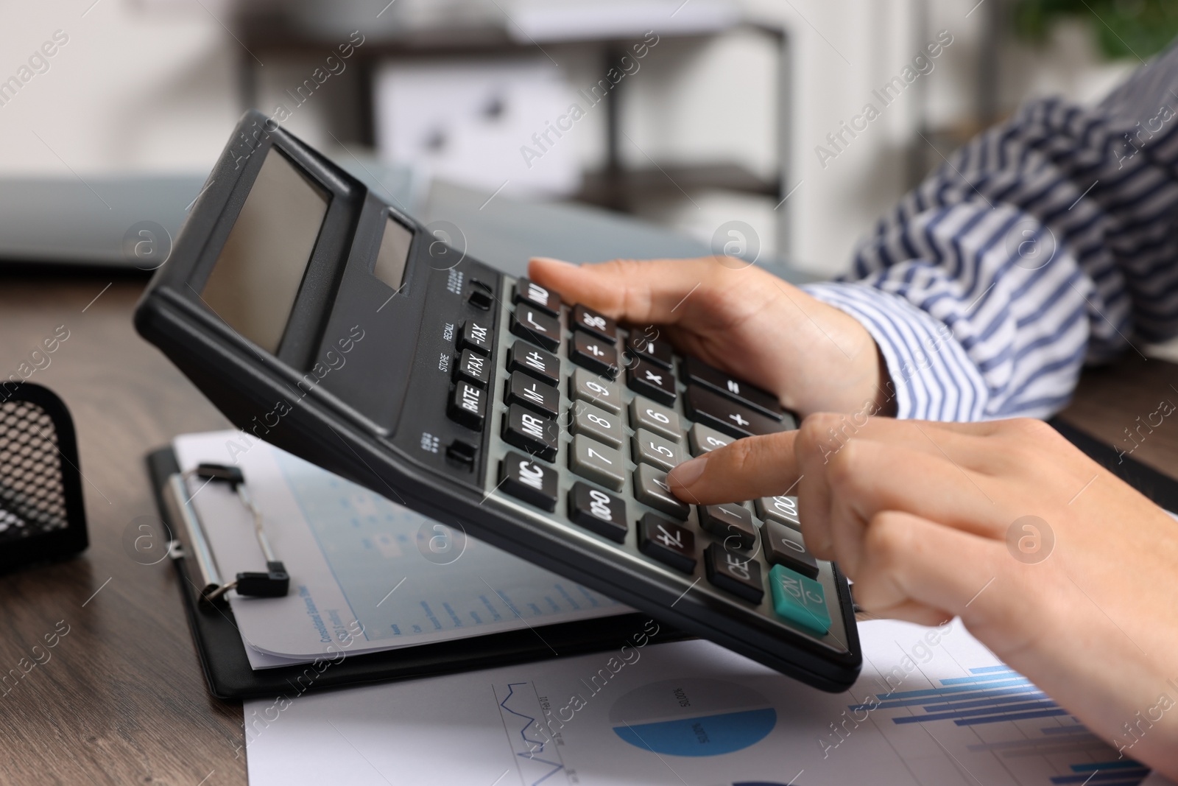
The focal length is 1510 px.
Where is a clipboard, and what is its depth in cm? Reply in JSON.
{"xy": [377, 664], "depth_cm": 38.9}
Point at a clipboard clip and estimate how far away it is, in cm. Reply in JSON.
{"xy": [204, 552], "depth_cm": 43.8}
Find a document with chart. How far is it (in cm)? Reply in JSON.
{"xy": [361, 562], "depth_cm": 43.5}
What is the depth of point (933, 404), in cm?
53.3
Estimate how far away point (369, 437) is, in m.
0.355
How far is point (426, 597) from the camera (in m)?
0.414
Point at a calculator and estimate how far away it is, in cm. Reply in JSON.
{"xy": [483, 401], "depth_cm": 39.5}
